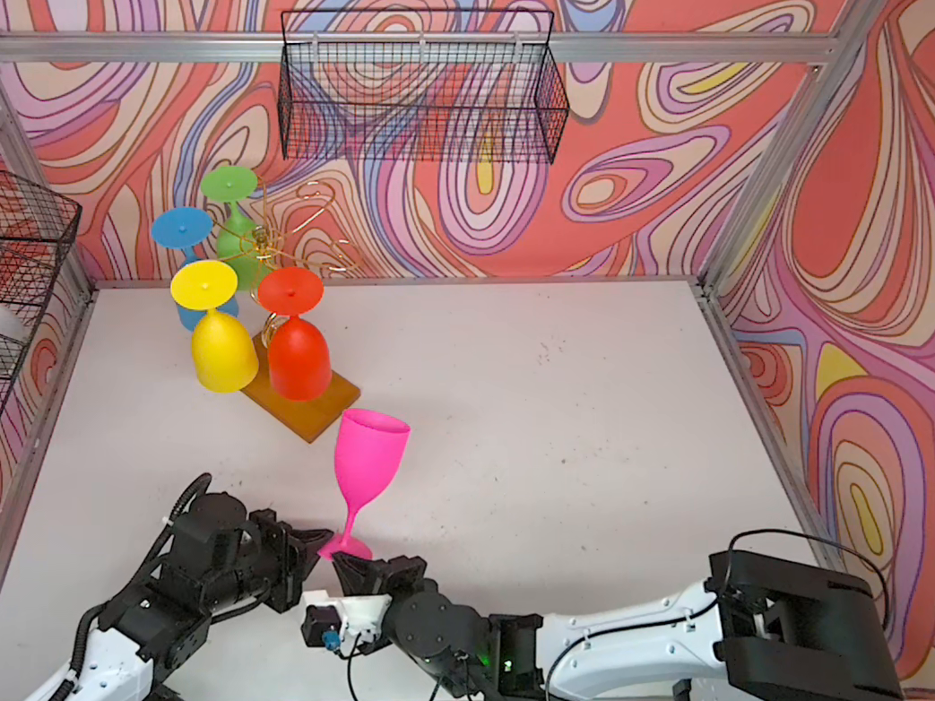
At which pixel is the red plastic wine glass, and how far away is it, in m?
(298, 366), 0.846 m
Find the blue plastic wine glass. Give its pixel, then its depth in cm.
(184, 229), 82.4 cm
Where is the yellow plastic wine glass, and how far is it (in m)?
(225, 357), 0.828 m
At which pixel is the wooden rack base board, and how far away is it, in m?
(311, 419), 1.027 m
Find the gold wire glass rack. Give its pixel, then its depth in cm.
(264, 248), 83.8 cm
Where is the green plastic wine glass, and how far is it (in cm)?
(238, 243), 83.8 cm
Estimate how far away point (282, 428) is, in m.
1.034
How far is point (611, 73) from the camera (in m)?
0.989
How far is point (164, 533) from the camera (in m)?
0.632
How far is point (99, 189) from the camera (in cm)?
111.9
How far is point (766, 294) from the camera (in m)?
1.127
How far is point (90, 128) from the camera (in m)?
1.028
